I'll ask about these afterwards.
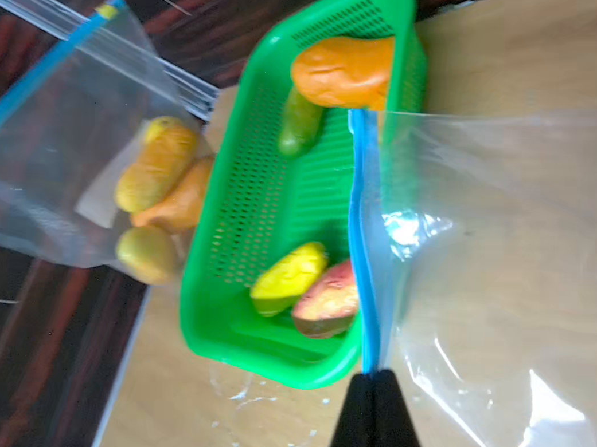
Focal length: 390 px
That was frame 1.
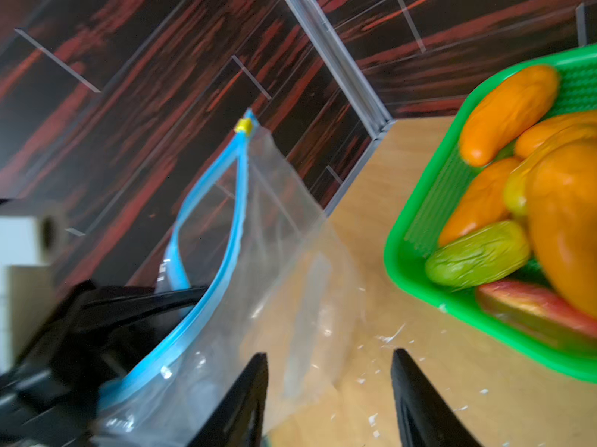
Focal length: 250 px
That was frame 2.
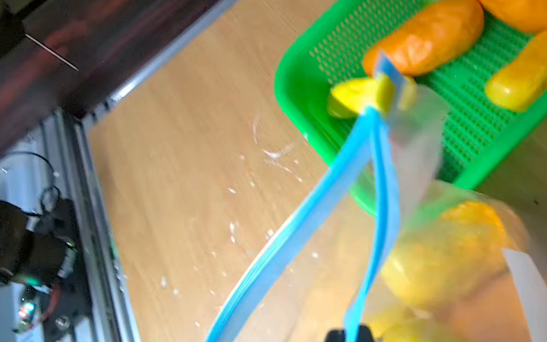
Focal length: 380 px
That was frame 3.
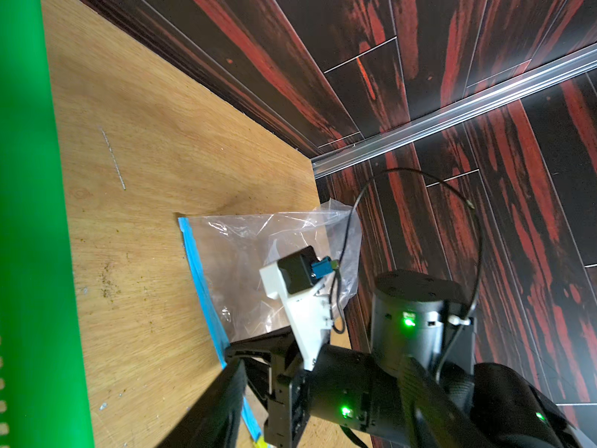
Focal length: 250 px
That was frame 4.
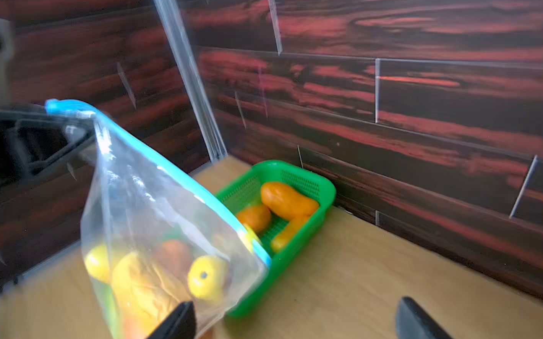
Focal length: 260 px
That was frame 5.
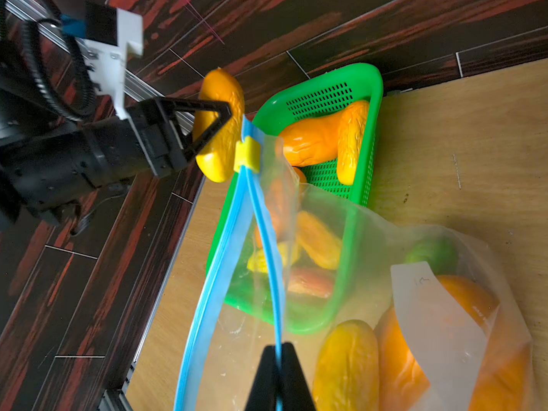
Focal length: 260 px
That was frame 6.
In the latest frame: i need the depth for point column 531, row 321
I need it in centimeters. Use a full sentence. The image puts point column 531, row 321 at a depth of 25.2 centimeters.
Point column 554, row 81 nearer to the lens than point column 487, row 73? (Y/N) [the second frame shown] Y
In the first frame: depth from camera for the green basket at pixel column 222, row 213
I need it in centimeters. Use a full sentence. The distance between the camera and the green basket at pixel column 222, row 213 comes out to 48.1 centimeters.
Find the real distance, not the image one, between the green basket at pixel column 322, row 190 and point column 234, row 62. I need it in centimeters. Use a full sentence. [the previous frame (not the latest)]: The distance of the green basket at pixel column 322, row 190 from point column 234, row 62 is about 40.1 centimeters.
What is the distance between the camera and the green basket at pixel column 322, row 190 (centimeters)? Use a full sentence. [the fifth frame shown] The range from the camera to the green basket at pixel column 322, row 190 is 62.5 centimeters.
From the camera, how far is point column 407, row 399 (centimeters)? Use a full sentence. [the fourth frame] Point column 407, row 399 appears at a camera distance of 8.1 centimeters.
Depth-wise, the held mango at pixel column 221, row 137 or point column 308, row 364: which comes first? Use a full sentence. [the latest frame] The nearer to the camera, of the held mango at pixel column 221, row 137 and point column 308, row 364, is point column 308, row 364.
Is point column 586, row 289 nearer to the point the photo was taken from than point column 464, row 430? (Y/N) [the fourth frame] N
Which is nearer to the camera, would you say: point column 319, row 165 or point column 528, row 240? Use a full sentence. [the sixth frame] Of point column 319, row 165 and point column 528, row 240, the camera is closer to point column 528, row 240.
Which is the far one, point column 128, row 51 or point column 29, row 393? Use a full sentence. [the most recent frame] Between point column 128, row 51 and point column 29, row 393, the more distant from the lens is point column 29, row 393.
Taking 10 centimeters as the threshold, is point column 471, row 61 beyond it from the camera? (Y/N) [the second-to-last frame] Y
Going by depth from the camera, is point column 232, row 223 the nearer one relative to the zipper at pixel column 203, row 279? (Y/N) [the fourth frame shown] N
